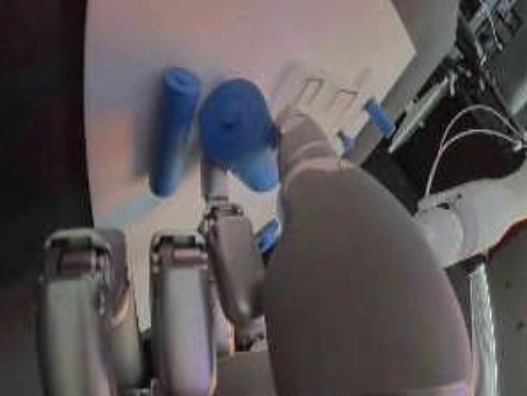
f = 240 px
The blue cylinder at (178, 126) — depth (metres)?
0.083 metres
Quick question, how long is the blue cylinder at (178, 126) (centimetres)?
4.7 centimetres
